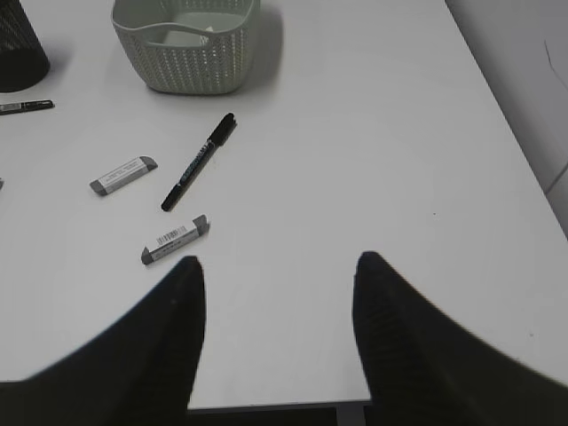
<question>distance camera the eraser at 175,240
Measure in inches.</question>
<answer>14.8</answer>
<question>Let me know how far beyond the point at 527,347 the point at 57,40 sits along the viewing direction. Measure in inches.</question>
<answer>9.5</answer>
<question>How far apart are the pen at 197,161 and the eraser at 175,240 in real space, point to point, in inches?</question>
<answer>3.8</answer>
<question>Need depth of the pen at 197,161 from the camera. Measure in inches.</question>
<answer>17.3</answer>
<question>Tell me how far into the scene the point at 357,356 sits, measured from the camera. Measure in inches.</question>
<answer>13.1</answer>
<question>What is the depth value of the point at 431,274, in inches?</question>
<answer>14.7</answer>
